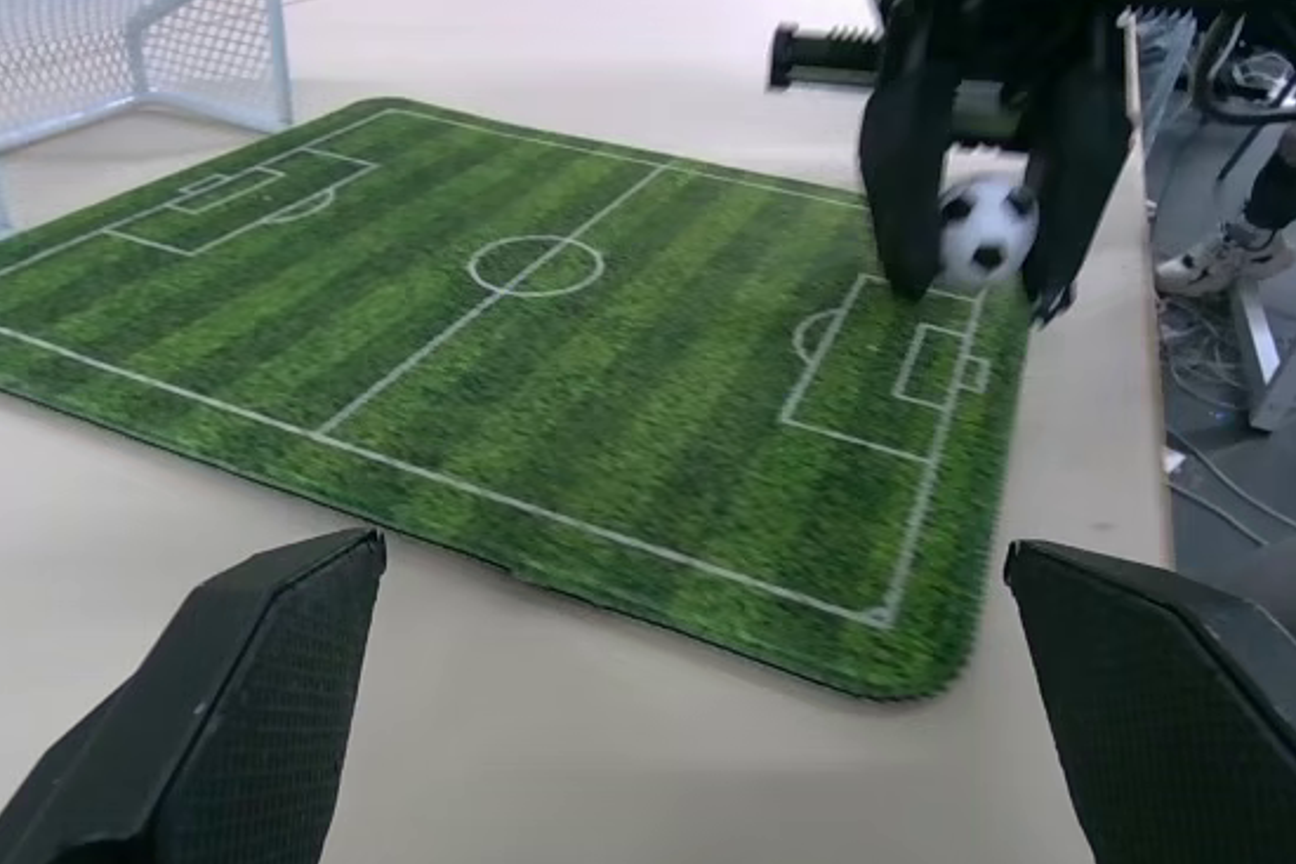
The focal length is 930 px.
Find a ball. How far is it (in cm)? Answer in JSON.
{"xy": [988, 229], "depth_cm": 18.6}
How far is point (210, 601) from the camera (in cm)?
7.6
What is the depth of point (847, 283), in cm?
24.4
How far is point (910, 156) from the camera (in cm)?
19.2
